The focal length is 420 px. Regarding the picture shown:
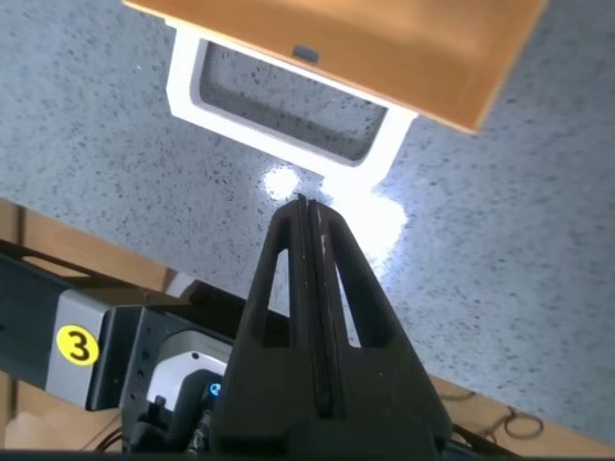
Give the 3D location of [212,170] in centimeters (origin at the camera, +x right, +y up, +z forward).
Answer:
(-7.1, 4.4, 30.5)

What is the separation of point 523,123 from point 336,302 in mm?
228

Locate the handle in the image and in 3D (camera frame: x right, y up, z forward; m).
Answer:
(272, 144), at (-0.023, 0.055, 0.265)

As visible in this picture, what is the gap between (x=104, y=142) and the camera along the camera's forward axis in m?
0.311

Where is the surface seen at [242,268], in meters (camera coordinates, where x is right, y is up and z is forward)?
(-0.052, -0.030, 0.330)

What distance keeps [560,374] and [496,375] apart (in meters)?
0.043

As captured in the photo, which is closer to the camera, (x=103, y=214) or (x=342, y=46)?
(x=342, y=46)

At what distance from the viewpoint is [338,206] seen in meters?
0.299

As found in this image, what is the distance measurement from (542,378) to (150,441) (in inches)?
14.73

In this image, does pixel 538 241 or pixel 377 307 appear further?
pixel 538 241

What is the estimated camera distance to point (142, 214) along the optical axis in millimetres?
328

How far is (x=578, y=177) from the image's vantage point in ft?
0.876

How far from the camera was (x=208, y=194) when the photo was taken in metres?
0.312

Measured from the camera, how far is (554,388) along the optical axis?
12.64 inches

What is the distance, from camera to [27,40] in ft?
0.958

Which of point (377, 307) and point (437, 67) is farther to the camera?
point (437, 67)

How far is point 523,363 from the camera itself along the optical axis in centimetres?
31.8

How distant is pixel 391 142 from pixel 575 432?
0.272m
